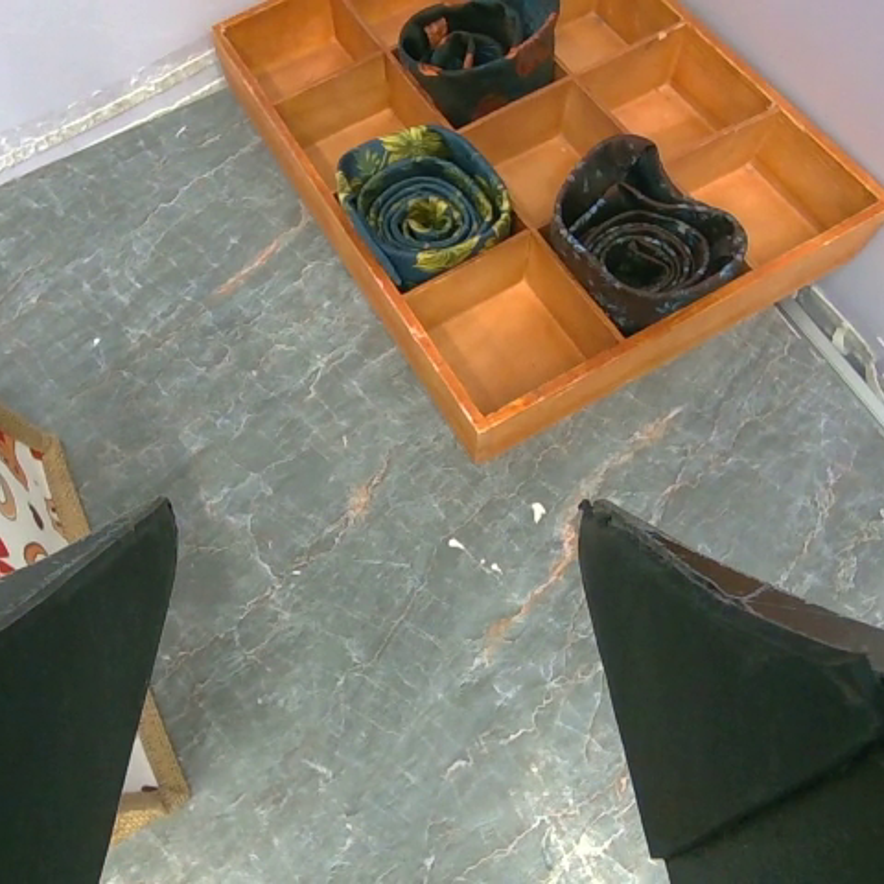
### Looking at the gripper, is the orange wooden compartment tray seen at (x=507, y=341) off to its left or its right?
right

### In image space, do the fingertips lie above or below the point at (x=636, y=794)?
above

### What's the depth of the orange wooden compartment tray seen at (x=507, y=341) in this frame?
42 cm

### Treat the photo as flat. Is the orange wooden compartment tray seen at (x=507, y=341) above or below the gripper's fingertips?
above

